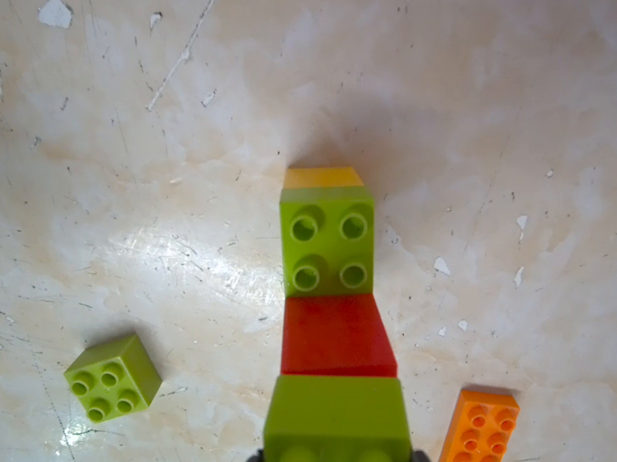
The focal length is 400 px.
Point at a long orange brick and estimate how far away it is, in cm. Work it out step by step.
Pixel: (477, 442)
Edge pixels: (447, 434), (505, 453)
Size in pixels = √((505 − 447)² + (453 − 434)²) = 61 px
Actual size ≈ 3.5 cm
Depth = focal length × actual size ÷ size in pixels = 400 × 3.5 ÷ 61 = 23.0 cm
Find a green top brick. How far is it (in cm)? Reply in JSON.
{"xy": [335, 418], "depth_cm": 8.8}
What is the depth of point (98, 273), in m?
0.20
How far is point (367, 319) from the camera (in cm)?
12.5
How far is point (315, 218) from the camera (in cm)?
12.9
